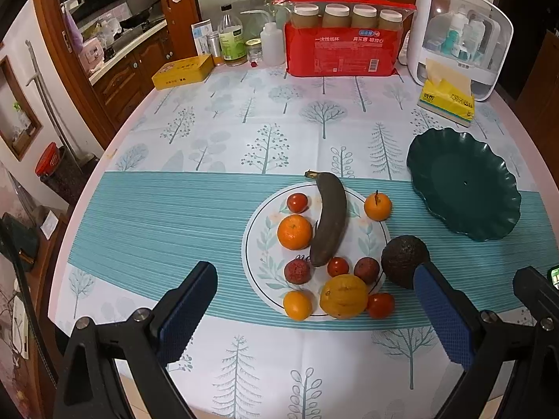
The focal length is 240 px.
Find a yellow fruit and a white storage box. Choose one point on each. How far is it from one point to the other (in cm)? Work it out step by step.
Yellow fruit: pixel (343, 297), depth ≈ 23.7 cm
White storage box: pixel (461, 37), depth ≈ 42.5 cm
Offset in the image plane ≈ 61.6 cm
Depth offset = 42.5 − 23.7 = 18.8 cm
Total distance = √(offset in the image plane² + depth offset²) = √(61.6² + 18.8²) = 64.4 cm
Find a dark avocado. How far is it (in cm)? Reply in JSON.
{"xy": [404, 259], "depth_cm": 25.1}
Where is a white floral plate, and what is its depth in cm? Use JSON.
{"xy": [262, 245], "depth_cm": 31.5}
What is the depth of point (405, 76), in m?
0.577
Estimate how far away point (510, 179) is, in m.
0.346
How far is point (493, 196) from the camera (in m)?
0.343
